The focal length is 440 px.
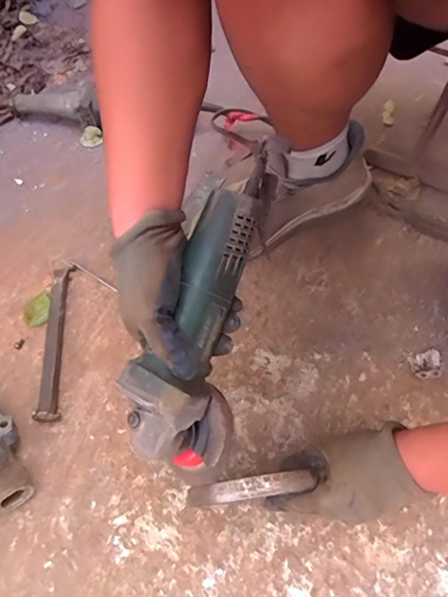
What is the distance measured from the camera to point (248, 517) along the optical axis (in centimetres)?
56.2

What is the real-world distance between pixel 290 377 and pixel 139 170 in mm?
376

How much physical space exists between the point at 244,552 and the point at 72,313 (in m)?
0.406

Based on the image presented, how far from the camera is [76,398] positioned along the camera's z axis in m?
0.619

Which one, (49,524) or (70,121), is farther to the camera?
(70,121)

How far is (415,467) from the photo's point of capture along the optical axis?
413mm

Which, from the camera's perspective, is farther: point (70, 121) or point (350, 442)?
point (70, 121)

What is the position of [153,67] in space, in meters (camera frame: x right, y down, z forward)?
(-0.058, -0.192, 0.369)

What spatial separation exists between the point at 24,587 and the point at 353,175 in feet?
2.302

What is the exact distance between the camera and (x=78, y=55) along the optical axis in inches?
36.19

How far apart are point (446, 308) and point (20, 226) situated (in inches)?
27.60

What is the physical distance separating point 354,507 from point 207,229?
31.1cm

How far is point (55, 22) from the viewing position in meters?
0.969

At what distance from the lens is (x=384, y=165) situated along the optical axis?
2.625ft

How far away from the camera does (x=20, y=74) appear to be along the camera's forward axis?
88.3 centimetres

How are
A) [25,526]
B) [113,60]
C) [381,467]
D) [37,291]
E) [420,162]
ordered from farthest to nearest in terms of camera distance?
1. [420,162]
2. [37,291]
3. [25,526]
4. [381,467]
5. [113,60]

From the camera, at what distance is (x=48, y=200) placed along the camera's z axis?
764mm

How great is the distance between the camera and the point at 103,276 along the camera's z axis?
70.8cm

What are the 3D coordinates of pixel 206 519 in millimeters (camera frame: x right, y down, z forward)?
(-22, 279, 560)

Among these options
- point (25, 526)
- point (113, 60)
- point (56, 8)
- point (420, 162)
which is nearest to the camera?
point (113, 60)

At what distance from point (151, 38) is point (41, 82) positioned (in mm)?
640

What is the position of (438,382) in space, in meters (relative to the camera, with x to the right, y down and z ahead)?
(0.306, 0.120, 0.633)

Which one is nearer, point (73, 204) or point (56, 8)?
point (73, 204)
